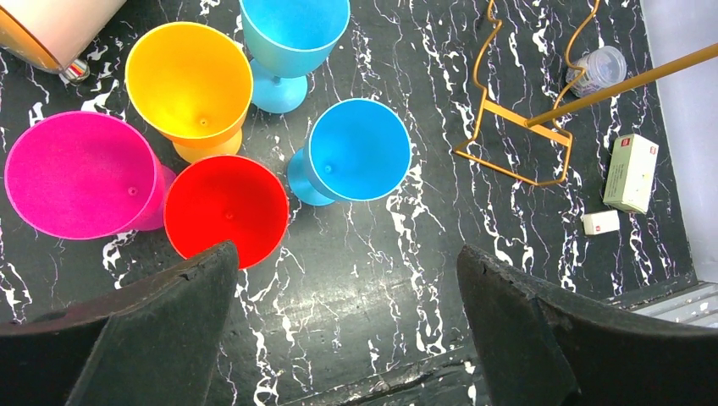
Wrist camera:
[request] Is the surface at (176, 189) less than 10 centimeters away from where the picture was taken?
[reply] no
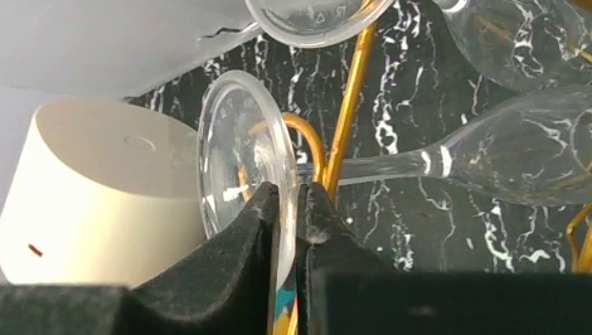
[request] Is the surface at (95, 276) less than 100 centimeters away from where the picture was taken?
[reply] yes
